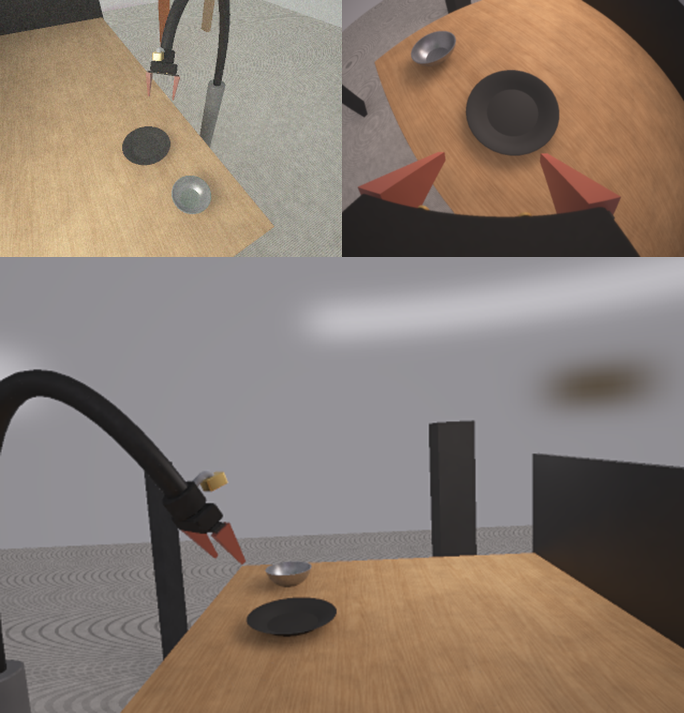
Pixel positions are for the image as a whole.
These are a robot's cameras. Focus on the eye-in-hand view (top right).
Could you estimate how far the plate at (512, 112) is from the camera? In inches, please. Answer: 12.8 in
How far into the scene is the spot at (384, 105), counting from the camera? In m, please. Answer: 1.168 m
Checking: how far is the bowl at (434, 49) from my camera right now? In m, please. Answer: 0.369 m
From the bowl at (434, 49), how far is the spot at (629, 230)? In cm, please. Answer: 69.9 cm
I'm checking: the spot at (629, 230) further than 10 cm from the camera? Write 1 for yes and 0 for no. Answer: 1
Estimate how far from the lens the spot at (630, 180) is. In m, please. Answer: 0.302 m
